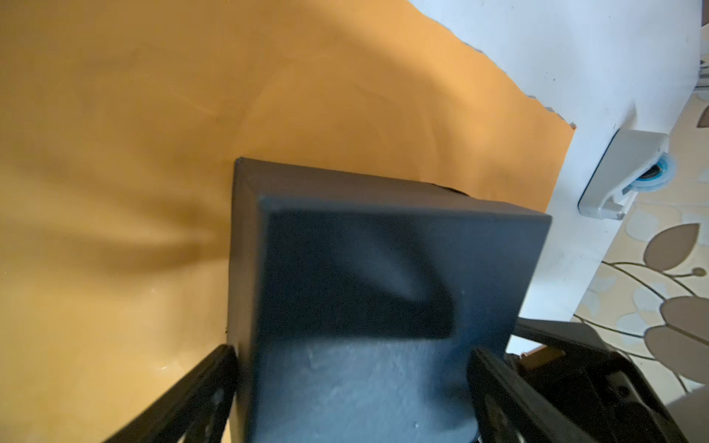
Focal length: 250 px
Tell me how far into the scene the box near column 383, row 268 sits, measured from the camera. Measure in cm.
8.4
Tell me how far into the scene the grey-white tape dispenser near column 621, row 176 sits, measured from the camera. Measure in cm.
33.7
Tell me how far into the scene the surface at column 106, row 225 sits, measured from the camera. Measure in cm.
9.9
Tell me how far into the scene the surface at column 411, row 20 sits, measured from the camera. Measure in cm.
14.1
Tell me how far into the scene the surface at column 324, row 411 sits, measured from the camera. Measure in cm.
8.9
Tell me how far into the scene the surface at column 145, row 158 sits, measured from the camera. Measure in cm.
9.9
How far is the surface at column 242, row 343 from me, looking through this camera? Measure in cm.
8.6
